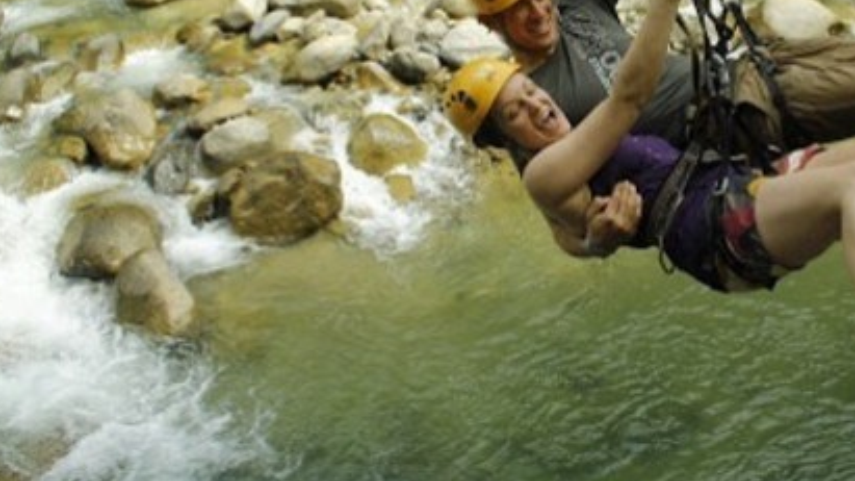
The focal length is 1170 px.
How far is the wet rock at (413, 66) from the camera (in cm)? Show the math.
Endpoints: (383, 64), (441, 64)
Physical span ≈ 41.0 cm
Apparent span = 441 - 383 = 58 px
Depth = focal length · physical span / apparent span = 1170 · 41.0 / 58 = 827.1 cm
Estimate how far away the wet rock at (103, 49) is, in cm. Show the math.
Endpoints: (76, 54), (125, 54)
Physical span ≈ 36.8 cm
Apparent span = 125 - 76 = 49 px
Depth = focal length · physical span / apparent span = 1170 · 36.8 / 49 = 878.7 cm
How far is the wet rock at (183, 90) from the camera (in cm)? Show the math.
Endpoints: (152, 96), (208, 84)
Physical span ≈ 40.2 cm
Apparent span = √((208 - 152)² + (96 - 84)²) = 57 px
Depth = focal length · physical span / apparent span = 1170 · 40.2 / 57 = 825.2 cm
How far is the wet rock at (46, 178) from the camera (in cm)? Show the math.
Endpoints: (21, 185), (76, 167)
Physical span ≈ 37.8 cm
Apparent span = √((76 - 21)² + (185 - 167)²) = 58 px
Depth = focal length · physical span / apparent span = 1170 · 37.8 / 58 = 762.5 cm
